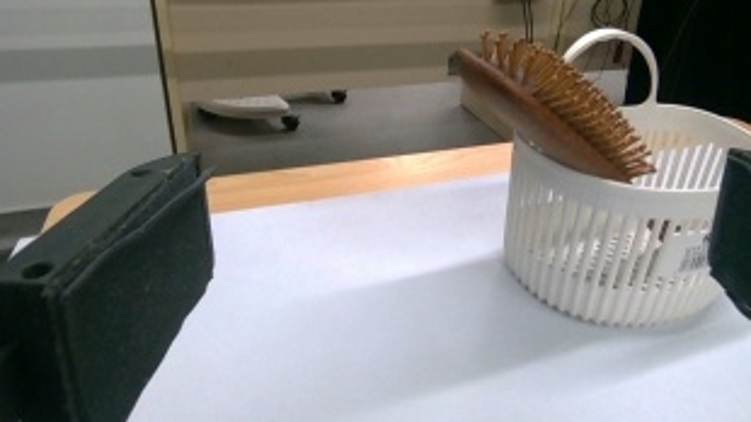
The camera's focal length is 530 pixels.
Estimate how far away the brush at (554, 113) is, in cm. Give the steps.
Real size: about 4.1 cm
Endpoints: (529, 140), (585, 80)
Size in the image = sqrt((585 - 529)^2 + (140 - 80)^2) = 82 px
Depth = focal length * real size / size in the image = 530 * 4.1 / 82 = 26.5 cm
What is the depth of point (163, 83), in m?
1.328
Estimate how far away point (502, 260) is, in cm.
37.3
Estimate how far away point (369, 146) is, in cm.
191.0
